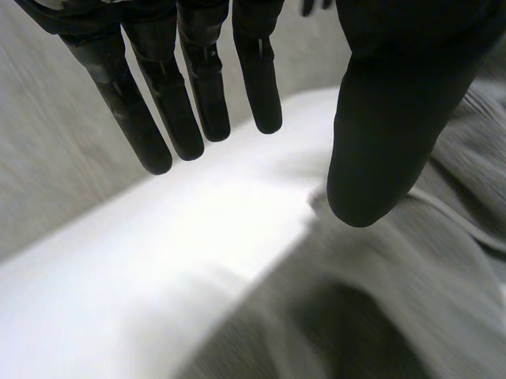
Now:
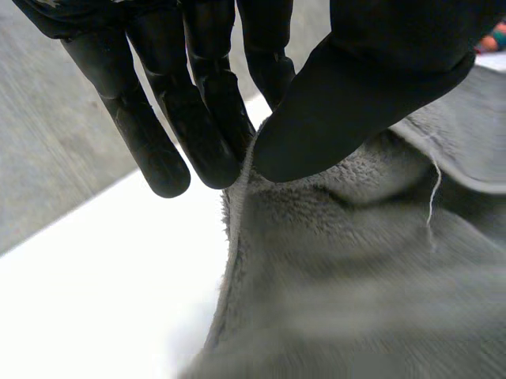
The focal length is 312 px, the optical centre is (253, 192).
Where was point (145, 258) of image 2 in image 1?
[153, 243]
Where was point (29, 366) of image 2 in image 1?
[46, 331]
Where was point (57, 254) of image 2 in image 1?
[73, 247]
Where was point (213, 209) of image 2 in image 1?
[216, 202]
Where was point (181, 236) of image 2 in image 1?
[186, 224]
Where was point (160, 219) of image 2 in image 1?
[168, 213]
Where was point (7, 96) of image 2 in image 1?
[38, 107]
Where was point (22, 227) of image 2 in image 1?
[42, 226]
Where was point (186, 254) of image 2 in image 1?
[190, 238]
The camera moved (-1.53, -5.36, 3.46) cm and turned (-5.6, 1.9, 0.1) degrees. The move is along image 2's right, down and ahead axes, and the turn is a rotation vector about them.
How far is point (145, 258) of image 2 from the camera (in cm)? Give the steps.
Match in image 1: (153, 243)
Lens distortion: small
Without the rotation = (153, 243) rotated by (5.6, -1.9, -0.1) degrees = (143, 213)
Disparity in y = 213 - 258 = -45 px
Pixels from centre = 213 - 192 = 21 px
Depth = (focal length * move down - pixels from centre * move ahead) / disparity = (312 * (-5.36) - 21 * 3.46) / (-45) = (-1672.32 - 72.66) / (-45) = -1744.98 / (-45) = 38.8 cm
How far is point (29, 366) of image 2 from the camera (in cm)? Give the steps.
Match in image 1: (46, 331)
Lens distortion: small
Without the rotation = (46, 331) rotated by (5.6, -1.9, -0.1) degrees = (39, 299)
Disparity in y = 299 - 366 = -67 px
Pixels from centre = 299 - 192 = 107 px
Depth = (focal length * move down - pixels from centre * move ahead) / disparity = (312 * (-5.36) - 107 * 3.46) / (-67) = (-1672.32 - 370.22) / (-67) = -2042.54 / (-67) = 30.5 cm
